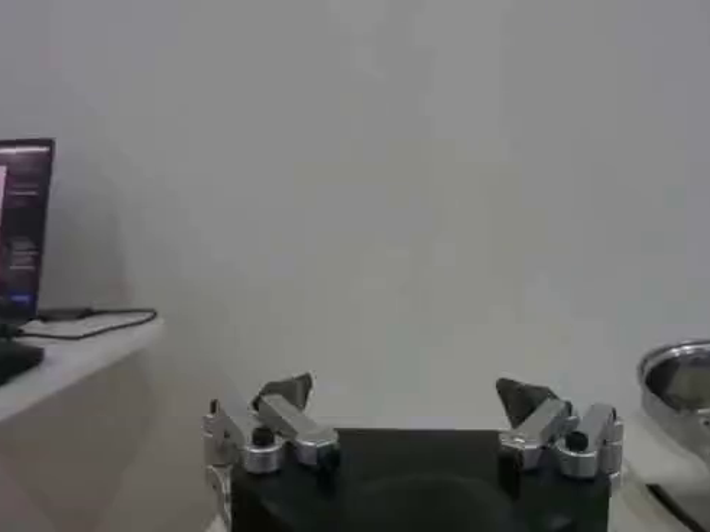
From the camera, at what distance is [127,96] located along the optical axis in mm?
763

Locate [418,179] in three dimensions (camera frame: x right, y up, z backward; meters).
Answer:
(0.092, 0.123, -0.678)

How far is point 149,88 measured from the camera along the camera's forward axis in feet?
2.466

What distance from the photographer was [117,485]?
0.919 m

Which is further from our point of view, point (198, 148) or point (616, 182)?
point (198, 148)

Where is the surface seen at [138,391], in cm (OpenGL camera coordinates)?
(-38.2, -22.2, -86.5)

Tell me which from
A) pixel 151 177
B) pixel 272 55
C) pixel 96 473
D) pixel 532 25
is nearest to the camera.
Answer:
pixel 532 25

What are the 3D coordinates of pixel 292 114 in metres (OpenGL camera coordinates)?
(-0.090, 0.221, -0.705)

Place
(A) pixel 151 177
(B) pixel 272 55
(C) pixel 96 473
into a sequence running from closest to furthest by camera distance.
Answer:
(B) pixel 272 55 < (A) pixel 151 177 < (C) pixel 96 473

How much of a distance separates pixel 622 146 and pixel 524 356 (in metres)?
0.319

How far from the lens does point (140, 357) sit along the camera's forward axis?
0.850m

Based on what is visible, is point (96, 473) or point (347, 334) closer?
point (347, 334)

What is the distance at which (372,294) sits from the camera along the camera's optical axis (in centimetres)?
72.7

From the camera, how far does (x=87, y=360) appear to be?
54.0 cm

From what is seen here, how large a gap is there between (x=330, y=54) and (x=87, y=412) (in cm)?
76.4

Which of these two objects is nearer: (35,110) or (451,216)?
(451,216)

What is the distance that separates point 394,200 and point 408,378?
275 mm

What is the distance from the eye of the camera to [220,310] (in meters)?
0.794

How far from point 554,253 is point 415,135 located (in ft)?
0.841

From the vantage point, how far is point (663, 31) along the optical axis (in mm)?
569

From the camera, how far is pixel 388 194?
692 millimetres

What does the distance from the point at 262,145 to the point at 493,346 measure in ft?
1.502

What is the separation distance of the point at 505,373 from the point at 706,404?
0.287 meters
